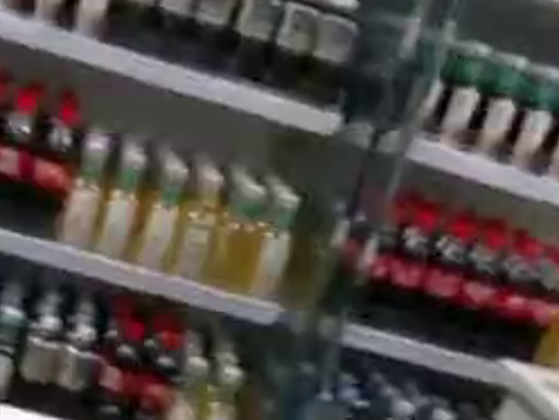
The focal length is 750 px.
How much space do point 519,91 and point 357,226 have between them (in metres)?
0.44

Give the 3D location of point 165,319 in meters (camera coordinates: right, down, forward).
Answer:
(-0.225, 0.215, 1.449)

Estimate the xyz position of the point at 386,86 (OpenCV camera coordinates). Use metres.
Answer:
(0.164, -0.199, 1.284)

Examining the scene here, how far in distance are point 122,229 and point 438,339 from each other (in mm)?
637

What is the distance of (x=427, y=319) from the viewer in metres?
1.52

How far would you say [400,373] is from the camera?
5.483ft

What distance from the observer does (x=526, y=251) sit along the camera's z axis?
1.57 meters

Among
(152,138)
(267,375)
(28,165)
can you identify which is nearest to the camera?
(28,165)

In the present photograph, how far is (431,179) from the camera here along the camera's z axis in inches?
68.15

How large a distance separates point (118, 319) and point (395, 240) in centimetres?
53.9

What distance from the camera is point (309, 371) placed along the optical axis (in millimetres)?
1334

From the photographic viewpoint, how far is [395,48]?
1.28m

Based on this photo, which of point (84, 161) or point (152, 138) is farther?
point (152, 138)

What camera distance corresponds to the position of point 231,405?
142.8 centimetres

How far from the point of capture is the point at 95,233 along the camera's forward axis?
131.3 centimetres

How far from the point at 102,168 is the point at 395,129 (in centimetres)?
49.9

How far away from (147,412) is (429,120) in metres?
0.76

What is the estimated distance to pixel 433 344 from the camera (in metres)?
1.48

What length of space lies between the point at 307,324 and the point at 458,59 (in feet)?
1.85

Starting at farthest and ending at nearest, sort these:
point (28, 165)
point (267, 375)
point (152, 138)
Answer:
1. point (152, 138)
2. point (267, 375)
3. point (28, 165)

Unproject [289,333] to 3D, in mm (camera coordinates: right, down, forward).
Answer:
(12, 218, 1350)

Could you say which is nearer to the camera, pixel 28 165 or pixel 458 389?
pixel 28 165

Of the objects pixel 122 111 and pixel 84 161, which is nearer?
pixel 84 161
